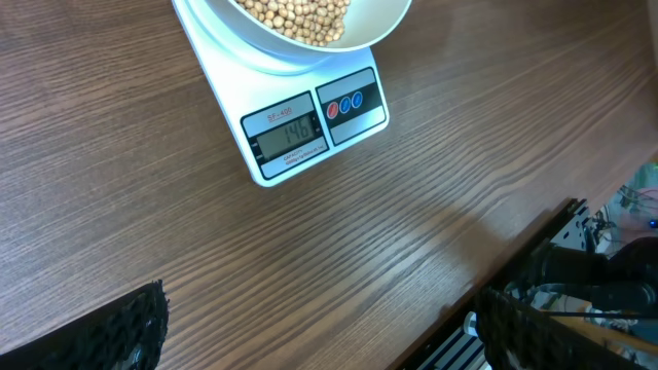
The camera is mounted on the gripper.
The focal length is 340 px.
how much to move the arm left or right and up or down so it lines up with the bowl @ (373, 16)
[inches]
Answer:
1.3 inches right and 3.0 inches up should do it.
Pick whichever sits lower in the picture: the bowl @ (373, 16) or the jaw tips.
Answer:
The jaw tips are lower in the picture.
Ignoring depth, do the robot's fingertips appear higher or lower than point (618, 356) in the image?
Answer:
In the image, the robot's fingertips appear higher than point (618, 356).
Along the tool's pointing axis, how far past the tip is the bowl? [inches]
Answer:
It's 8.2 inches.
